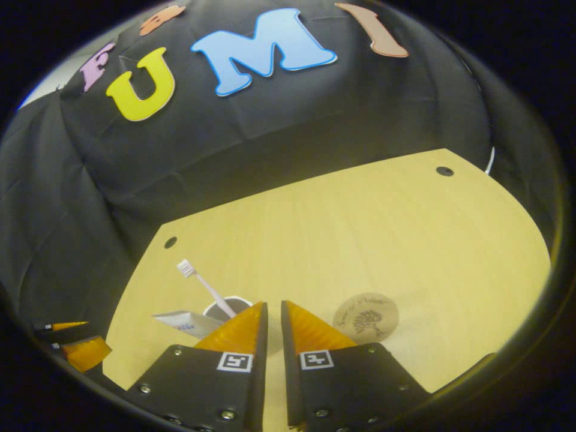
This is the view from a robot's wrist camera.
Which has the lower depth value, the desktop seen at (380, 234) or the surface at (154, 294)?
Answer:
The desktop seen at (380, 234) is closer.
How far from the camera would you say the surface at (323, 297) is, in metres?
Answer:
About 0.279 metres from the camera.
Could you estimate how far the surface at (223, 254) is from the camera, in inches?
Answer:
Looks like 18.2 inches.
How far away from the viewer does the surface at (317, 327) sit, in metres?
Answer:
Roughly 0.098 metres from the viewpoint.
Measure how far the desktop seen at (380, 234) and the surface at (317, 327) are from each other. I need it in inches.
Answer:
roughly 12.0 inches
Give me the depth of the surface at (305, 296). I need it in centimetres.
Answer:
I'd estimate 29.2 centimetres.
